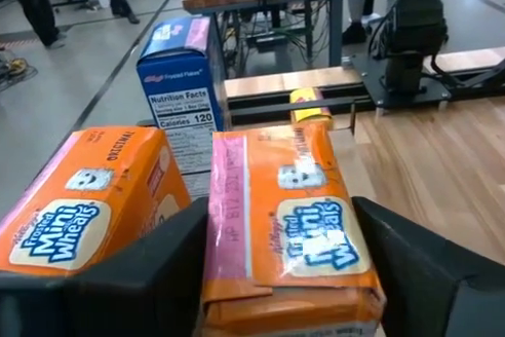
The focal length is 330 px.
The straight-line distance between the gripper tips and the orange box seen at <290, 279> is 37 mm.
